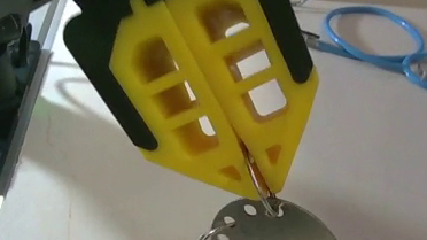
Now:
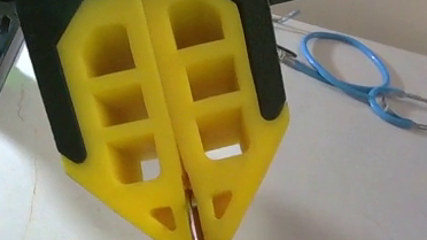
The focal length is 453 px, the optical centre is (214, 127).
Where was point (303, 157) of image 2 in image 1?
[338, 141]
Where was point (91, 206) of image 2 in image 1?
[126, 221]
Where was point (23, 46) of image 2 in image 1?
[46, 74]
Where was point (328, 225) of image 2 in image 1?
[373, 208]
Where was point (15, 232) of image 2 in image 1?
out of view
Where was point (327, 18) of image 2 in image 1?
out of view
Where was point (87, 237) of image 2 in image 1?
out of view
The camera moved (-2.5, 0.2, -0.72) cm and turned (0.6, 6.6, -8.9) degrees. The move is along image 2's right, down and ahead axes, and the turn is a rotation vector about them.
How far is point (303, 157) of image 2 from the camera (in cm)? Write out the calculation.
Match in image 1: (338, 141)
Lens distortion: small
Corrected for the turn = (338, 141) rotated by (-0.6, -6.6, 8.9) degrees = (280, 160)
Disparity in x = 280 - 303 = -23 px
Pixels from centre = 280 - 214 = 66 px
Depth = (focal length * move right - pixels from centre * move ahead) / disparity = (453 * (-2.5) - 66 * (-0.72)) / (-23) = (-1132.5 - (-47.52)) / (-23) = -1084.98 / (-23) = 47.2 cm
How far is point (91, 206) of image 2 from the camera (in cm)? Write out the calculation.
Match in image 1: (126, 221)
Lens distortion: small
Corrected for the turn = (126, 221) rotated by (-0.6, -6.6, 8.9) degrees = (56, 210)
Disparity in x = 56 - 91 = -35 px
Pixels from centre = 56 - 214 = -158 px
Depth = (focal length * move right - pixels from centre * move ahead) / disparity = (453 * (-2.5) - (-158) * (-0.72)) / (-35) = (-1132.5 - 113.76) / (-35) = -1246.26 / (-35) = 35.6 cm
